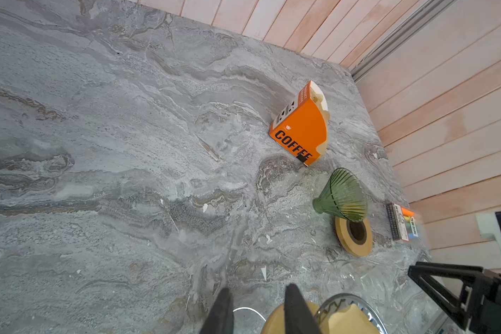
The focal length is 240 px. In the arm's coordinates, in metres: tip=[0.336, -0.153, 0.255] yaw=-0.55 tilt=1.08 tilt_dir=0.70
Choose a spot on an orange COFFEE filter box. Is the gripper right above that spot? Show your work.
Orange COFFEE filter box: at (299, 125)
Where the gripper would land: (149, 308)
Offset right in the picture ≈ 0.194 m
Offset up in the picture ≈ 0.278 m
Picture right, in the arm's axes = (cos(yaw), sin(yaw)) = (cos(-0.55), sin(-0.55)) = (0.853, -0.523)
Picture up, in the arm's axes = (-sin(yaw), cos(yaw)) = (0.523, 0.853)
Move = offset right × picture right + offset up × picture up = 0.194 × (0.853, -0.523) + 0.278 × (0.523, 0.853) = (0.311, 0.136) m
Target = tip + move = (0.336, -0.153) + (0.311, 0.136) = (0.647, -0.017) m
Distance to move = √(0.311² + 0.136²) = 0.339 m
Lined up (within 0.02 m)? 0.339 ≥ 0.02, so no
